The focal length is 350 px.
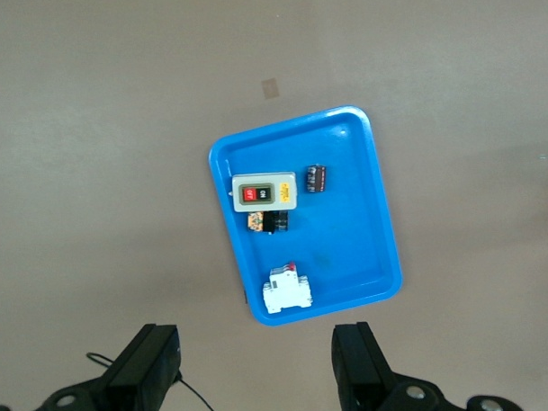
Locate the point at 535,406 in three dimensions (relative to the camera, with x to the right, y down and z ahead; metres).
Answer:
(0.497, 0.381, 0.646)

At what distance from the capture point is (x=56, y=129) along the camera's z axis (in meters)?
0.586

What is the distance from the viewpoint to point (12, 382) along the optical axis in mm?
660

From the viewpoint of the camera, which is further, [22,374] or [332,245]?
[22,374]

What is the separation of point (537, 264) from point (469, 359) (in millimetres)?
211

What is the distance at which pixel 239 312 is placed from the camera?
0.630 m

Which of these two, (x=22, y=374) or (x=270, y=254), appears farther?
(x=22, y=374)

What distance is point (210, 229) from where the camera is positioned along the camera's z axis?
607mm

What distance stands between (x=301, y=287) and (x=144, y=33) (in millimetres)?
484

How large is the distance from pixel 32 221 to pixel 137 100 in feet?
0.935

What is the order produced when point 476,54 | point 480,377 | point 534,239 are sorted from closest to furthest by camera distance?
point 476,54, point 534,239, point 480,377

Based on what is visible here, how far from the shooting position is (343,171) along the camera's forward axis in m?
0.586

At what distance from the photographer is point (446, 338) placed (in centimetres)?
63.0

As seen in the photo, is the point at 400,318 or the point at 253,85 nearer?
the point at 253,85

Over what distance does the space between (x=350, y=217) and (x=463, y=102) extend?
26.3 centimetres

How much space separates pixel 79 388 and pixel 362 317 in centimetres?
56.4

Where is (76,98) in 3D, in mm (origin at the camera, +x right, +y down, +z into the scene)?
(-327, -177, 578)

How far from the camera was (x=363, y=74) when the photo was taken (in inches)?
22.15

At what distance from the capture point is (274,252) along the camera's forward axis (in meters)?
0.610

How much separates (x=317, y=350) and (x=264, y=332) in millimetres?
104

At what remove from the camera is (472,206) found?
1.940 ft

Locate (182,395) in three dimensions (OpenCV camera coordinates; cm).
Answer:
(-17.5, 36.3, 65.8)

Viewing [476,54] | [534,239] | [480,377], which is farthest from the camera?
[480,377]
